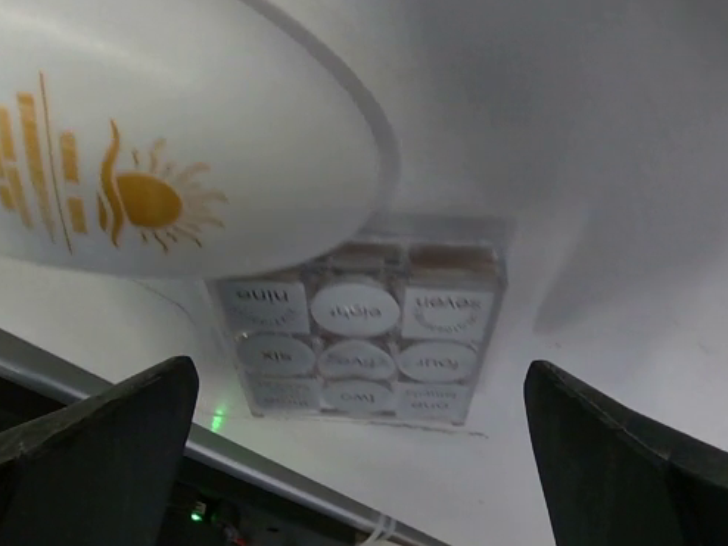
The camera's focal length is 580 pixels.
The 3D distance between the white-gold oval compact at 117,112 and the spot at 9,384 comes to 0.149 m.
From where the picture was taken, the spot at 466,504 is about 0.262 m away.
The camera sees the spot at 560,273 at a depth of 0.133 m.
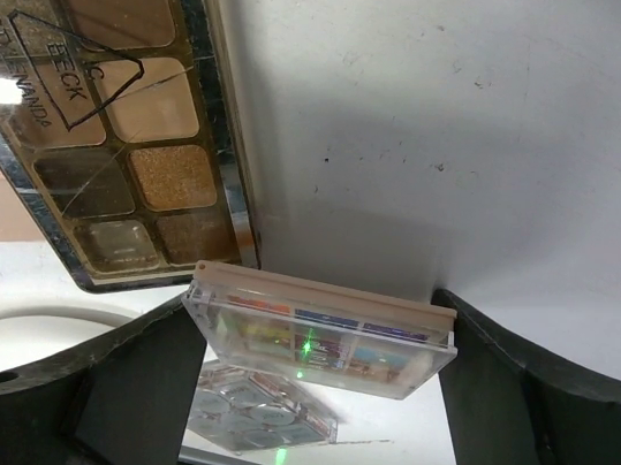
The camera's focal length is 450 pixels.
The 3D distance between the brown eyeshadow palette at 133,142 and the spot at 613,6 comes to 0.099 m.
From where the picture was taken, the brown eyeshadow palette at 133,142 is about 0.102 m away.
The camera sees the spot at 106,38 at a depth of 0.086 m.
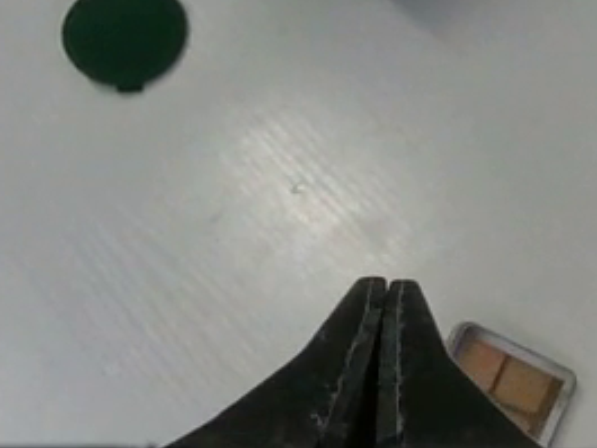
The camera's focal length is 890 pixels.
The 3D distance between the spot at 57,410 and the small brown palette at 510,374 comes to 0.183 m.
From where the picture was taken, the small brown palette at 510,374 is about 0.334 m away.
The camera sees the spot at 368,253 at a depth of 0.366 m.
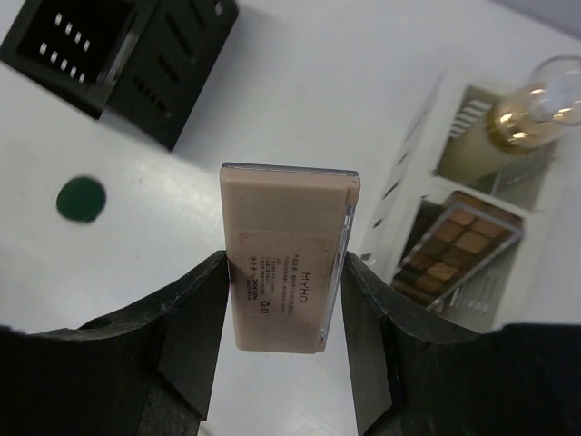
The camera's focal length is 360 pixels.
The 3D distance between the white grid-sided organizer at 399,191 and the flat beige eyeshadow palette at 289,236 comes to 0.148 m.
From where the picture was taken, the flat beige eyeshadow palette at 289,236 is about 0.131 m away.
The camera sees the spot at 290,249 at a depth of 0.135 m.
